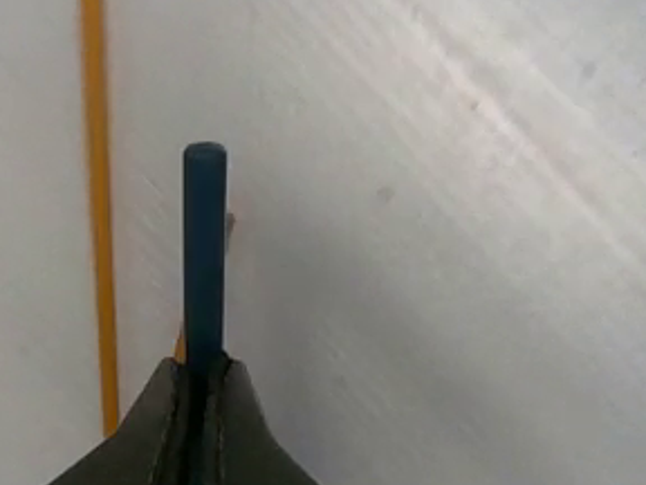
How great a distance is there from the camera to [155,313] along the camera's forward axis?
10.17 inches

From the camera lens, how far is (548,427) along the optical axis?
0.251 metres

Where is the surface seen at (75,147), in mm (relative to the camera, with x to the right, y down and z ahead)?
(-74, -28, 257)

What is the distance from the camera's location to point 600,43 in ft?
0.795

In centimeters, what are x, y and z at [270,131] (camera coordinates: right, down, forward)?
(-1.6, -3.1, 25.2)

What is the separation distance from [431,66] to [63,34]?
107 millimetres

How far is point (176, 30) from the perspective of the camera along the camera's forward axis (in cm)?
25.2

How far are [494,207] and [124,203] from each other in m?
0.106

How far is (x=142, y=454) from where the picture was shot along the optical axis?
0.318 feet

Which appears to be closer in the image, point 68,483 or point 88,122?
point 68,483

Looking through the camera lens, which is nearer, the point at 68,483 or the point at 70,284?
the point at 68,483

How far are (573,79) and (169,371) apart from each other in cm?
15.6

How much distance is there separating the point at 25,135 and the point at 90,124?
0.021 meters

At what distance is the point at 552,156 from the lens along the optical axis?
0.245m

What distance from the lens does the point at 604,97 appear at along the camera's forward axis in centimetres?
24.3

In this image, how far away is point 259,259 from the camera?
254mm

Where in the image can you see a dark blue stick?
[205,245]
